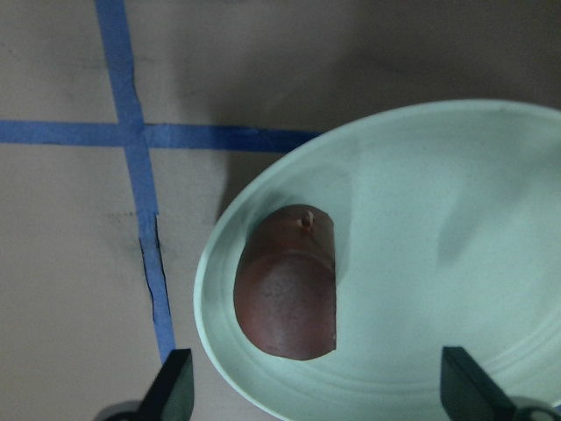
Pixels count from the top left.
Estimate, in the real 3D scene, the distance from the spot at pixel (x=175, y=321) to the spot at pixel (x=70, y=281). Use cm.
5.7 cm

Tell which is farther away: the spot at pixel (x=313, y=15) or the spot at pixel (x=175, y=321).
the spot at pixel (x=175, y=321)

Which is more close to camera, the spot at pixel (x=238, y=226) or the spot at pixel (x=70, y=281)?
the spot at pixel (x=238, y=226)

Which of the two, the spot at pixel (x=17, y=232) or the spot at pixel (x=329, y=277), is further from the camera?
the spot at pixel (x=17, y=232)

